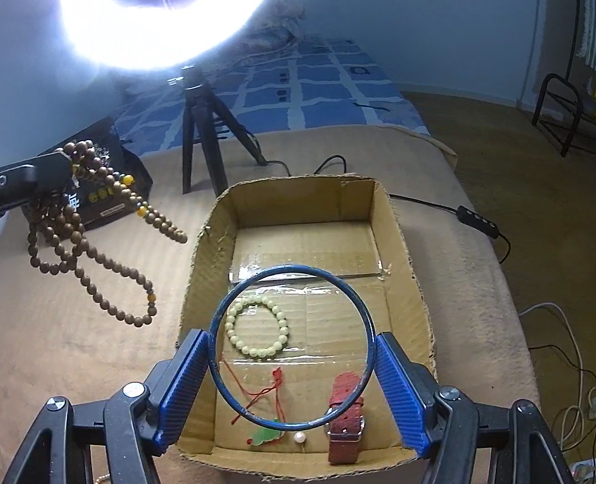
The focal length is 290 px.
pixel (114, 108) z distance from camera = 888 millimetres
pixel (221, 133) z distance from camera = 553 millimetres
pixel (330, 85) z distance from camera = 690 millimetres
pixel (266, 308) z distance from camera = 269 millimetres
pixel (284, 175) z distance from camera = 412 millimetres
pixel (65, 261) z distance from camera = 120 millimetres
